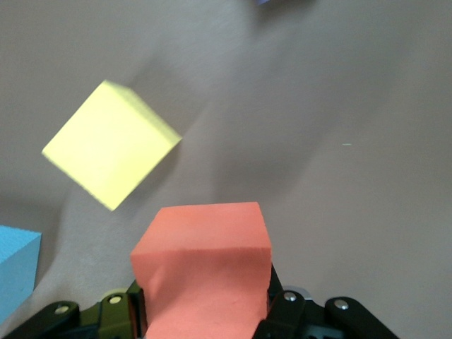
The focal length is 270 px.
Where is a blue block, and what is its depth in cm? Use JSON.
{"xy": [19, 244], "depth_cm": 22.7}
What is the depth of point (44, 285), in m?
0.259
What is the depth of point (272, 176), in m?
0.254
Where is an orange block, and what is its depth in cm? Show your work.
Pixel: (201, 258)
Edges: (133, 270), (270, 270)
Size in pixels = 270 − 133 = 137 px
Real size ≈ 5.8 cm
Depth = focal length × real size / size in pixels = 270 × 5.8 / 137 = 11.4 cm
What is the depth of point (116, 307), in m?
0.107
